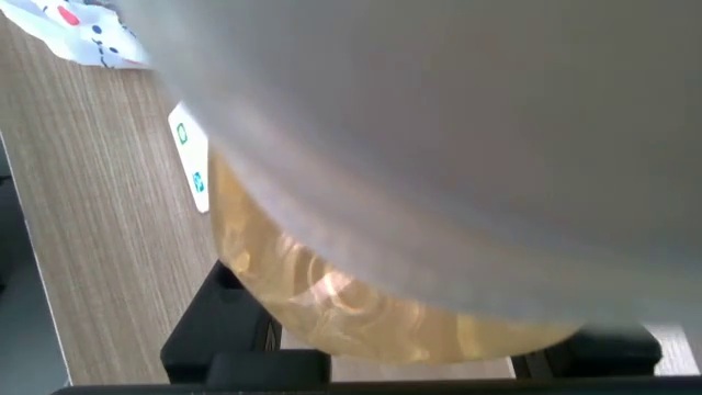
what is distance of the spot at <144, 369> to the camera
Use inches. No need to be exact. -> 11 inches
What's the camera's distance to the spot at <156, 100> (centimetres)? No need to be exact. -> 33 centimetres
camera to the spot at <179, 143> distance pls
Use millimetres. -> 317 millimetres
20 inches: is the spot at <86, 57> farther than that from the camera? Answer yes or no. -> no
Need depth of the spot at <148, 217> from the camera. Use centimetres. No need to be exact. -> 30 centimetres
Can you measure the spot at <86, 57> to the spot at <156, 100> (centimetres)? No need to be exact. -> 6 centimetres
